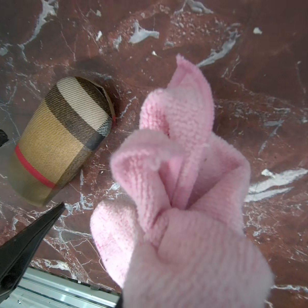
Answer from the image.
Q: I'd like the distance from the camera to the spot at pixel column 45, row 64. I need it in centimetres. Say it as you would aloud.
A: eighteen centimetres
Q: is the spot at pixel column 91, row 101 nearer to camera compared to the spot at pixel column 283, row 266
A: yep
Q: What's the camera's distance to the case located at column 59, row 139 (centimetres)? Say it as you would aloud.
A: fifteen centimetres
Q: What distance is the spot at pixel column 6, row 123 from the camera at (centimetres)? Say it as you would aloud.
A: twenty-two centimetres
